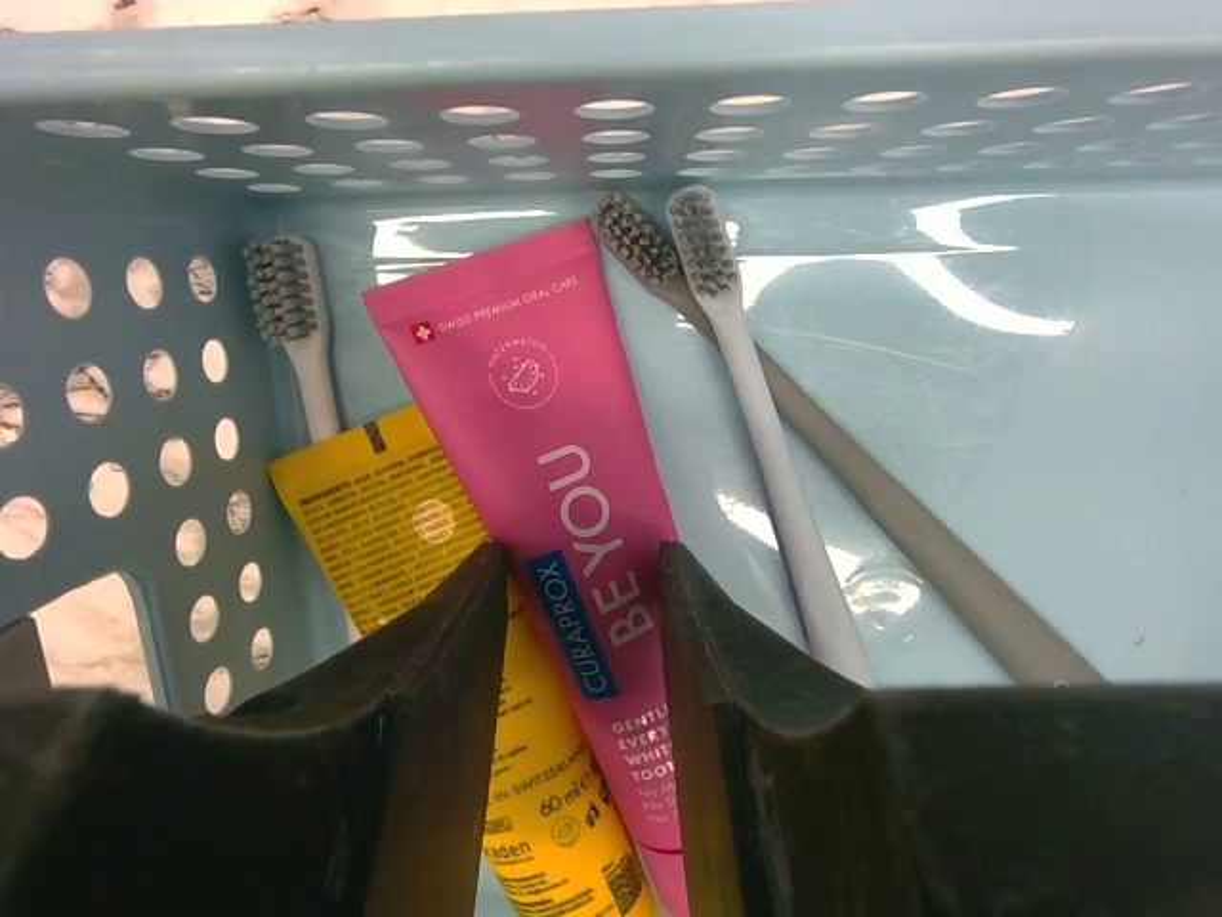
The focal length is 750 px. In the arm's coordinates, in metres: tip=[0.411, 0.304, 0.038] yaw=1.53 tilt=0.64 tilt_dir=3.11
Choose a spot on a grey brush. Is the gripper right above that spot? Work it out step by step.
Grey brush: pixel (1037, 658)
Where the gripper would land: (587, 562)
Error right in the picture ≈ 0.100 m
Error up in the picture ≈ -0.028 m
Picture right, in the arm's axes = (cos(yaw), sin(yaw)) = (cos(1.53), sin(1.53)) = (0.041, 0.999)
Picture up, in the arm's axes = (-sin(yaw), cos(yaw)) = (-0.999, 0.041)
Move = error right × picture right + error up × picture up = 0.100 × (0.041, 0.999) + (-0.028) × (-0.999, 0.041) = (0.032, 0.099) m
Goal = tip + move = (0.411, 0.304) + (0.032, 0.099) = (0.443, 0.403) m
Length of the move = √(0.032² + 0.099²) = 0.104 m
Lined up (within 0.02 m)? 0.104 ≥ 0.02, so no
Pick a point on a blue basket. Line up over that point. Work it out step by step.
Blue basket: pixel (969, 199)
Where the gripper would land: (587, 562)
Error right in the picture ≈ 0.076 m
Error up in the picture ≈ 0.070 m
Picture right, in the arm's axes = (cos(yaw), sin(yaw)) = (cos(1.53), sin(1.53)) = (0.041, 0.999)
Picture up, in the arm's axes = (-sin(yaw), cos(yaw)) = (-0.999, 0.041)
Move = error right × picture right + error up × picture up = 0.076 × (0.041, 0.999) + 0.070 × (-0.999, 0.041) = (-0.067, 0.079) m
Goal = tip + move = (0.411, 0.304) + (-0.067, 0.079) = (0.344, 0.383) m
Length of the move = √((-0.067)² + 0.079²) = 0.104 m
Lined up to begin with (within 0.02 m)? 0.104 ≥ 0.02, so no
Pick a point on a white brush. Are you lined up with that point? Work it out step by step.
White brush: pixel (697, 228)
Where the gripper would land: (587, 562)
Error right in the picture ≈ 0.021 m
Error up in the picture ≈ 0.064 m
Picture right, in the arm's axes = (cos(yaw), sin(yaw)) = (cos(1.53), sin(1.53)) = (0.041, 0.999)
Picture up, in the arm's axes = (-sin(yaw), cos(yaw)) = (-0.999, 0.041)
Move = error right × picture right + error up × picture up = 0.021 × (0.041, 0.999) + 0.064 × (-0.999, 0.041) = (-0.063, 0.024) m
Goal = tip + move = (0.411, 0.304) + (-0.063, 0.024) = (0.348, 0.328) m
Length of the move = √((-0.063)² + 0.024²) = 0.067 m
Lined up (within 0.02 m)? 0.067 ≥ 0.02, so no
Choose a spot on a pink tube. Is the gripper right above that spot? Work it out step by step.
Pink tube: pixel (503, 339)
Where the gripper would land: (587, 562)
Error right in the picture ≈ -0.014 m
Error up in the picture ≈ 0.044 m
Picture right, in the arm's axes = (cos(yaw), sin(yaw)) = (cos(1.53), sin(1.53)) = (0.041, 0.999)
Picture up, in the arm's axes = (-sin(yaw), cos(yaw)) = (-0.999, 0.041)
Move = error right × picture right + error up × picture up = -0.014 × (0.041, 0.999) + 0.044 × (-0.999, 0.041) = (-0.045, -0.012) m
Goal = tip + move = (0.411, 0.304) + (-0.045, -0.012) = (0.366, 0.292) m
Length of the move = √((-0.045)² + (-0.012)²) = 0.047 m
Lined up (within 0.02 m)? 0.047 ≥ 0.02, so no
